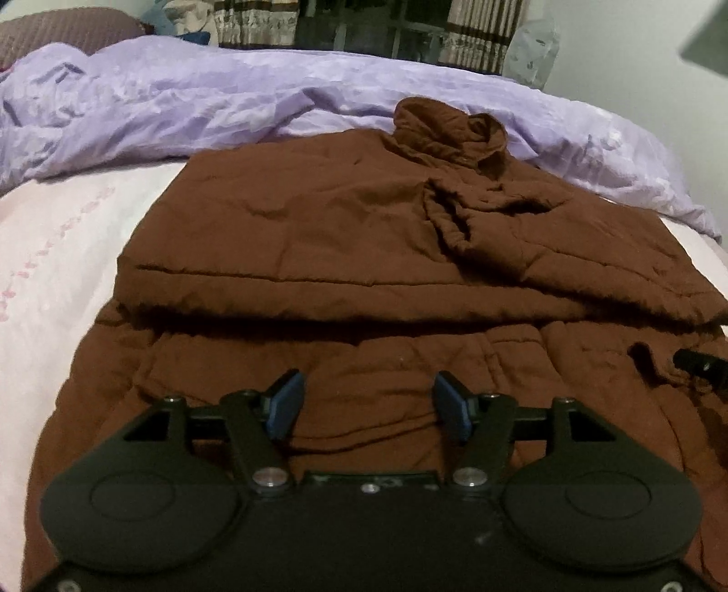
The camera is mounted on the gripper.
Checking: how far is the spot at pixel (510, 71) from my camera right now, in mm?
Maybe 1939 millimeters.

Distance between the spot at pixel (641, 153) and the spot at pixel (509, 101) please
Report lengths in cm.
Close to 42.7 centimeters.

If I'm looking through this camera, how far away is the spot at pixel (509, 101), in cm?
I'd estimate 54.5 centimeters.

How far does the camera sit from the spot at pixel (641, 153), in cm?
The depth is 60.4 centimeters.

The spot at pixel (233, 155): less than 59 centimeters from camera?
yes

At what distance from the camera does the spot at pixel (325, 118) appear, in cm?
Its depth is about 39.8 centimeters.

